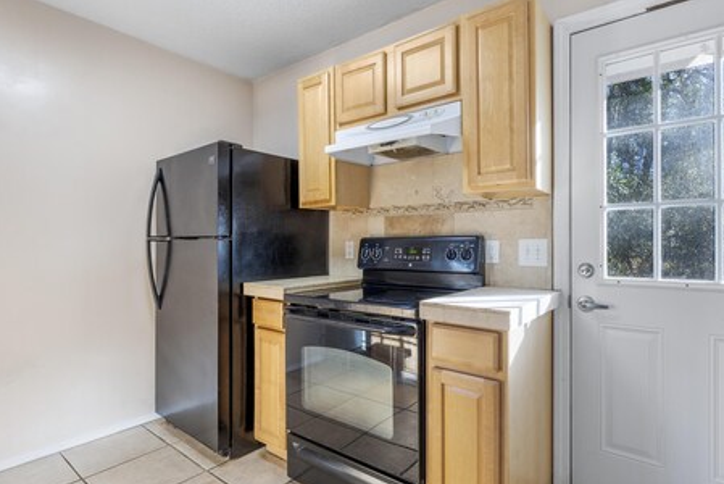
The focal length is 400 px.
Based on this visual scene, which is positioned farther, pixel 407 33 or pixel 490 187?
pixel 407 33

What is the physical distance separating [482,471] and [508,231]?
1.06 metres

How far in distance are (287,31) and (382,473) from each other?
99.0 inches

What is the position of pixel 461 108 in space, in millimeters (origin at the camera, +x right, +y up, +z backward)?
(454, 597, -1788)

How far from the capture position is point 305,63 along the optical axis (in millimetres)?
2951

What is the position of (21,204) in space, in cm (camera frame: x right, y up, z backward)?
(-181, 20, -225)

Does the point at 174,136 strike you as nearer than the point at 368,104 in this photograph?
No

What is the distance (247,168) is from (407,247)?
991 mm

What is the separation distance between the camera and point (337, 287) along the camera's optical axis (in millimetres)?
2206

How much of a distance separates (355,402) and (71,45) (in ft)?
8.38

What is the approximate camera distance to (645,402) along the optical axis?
1574 mm

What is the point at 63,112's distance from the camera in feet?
7.84

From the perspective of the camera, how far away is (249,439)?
226cm

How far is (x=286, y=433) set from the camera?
6.69ft

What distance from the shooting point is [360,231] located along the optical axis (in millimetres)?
2595

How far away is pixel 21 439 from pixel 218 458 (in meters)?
1.04

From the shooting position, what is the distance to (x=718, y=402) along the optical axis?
1.42 meters

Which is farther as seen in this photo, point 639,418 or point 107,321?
point 107,321

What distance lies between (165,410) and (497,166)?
2471 mm

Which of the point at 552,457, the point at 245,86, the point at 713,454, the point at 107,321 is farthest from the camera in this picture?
the point at 245,86

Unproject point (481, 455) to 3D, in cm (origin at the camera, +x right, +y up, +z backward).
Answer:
(41, -73, -136)

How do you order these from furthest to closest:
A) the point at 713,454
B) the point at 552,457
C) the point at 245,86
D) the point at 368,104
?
the point at 245,86
the point at 368,104
the point at 552,457
the point at 713,454

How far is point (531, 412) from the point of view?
154 cm
